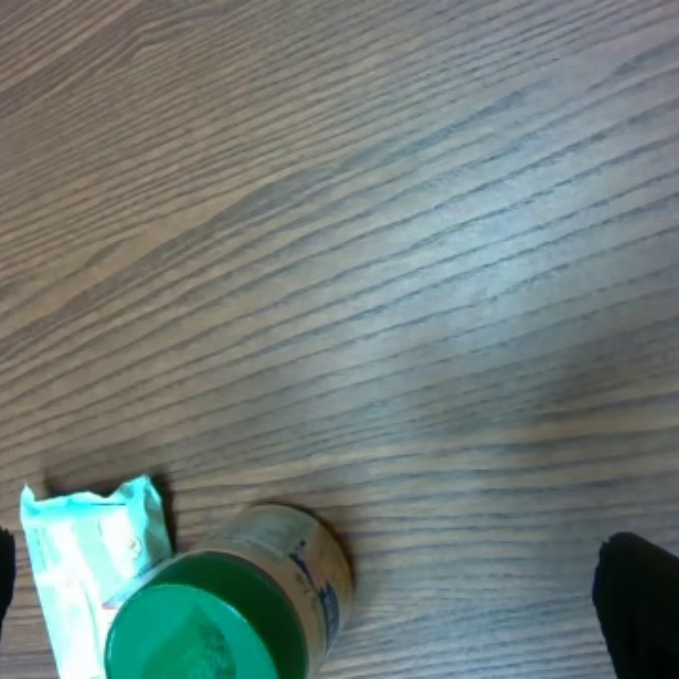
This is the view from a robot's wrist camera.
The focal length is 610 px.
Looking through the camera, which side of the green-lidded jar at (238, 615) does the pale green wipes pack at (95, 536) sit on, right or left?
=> left
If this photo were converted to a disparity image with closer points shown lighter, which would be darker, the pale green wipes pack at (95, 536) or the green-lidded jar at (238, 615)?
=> the pale green wipes pack
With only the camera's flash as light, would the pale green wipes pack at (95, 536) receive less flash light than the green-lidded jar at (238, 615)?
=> yes
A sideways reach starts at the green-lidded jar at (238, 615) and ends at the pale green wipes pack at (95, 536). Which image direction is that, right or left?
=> left
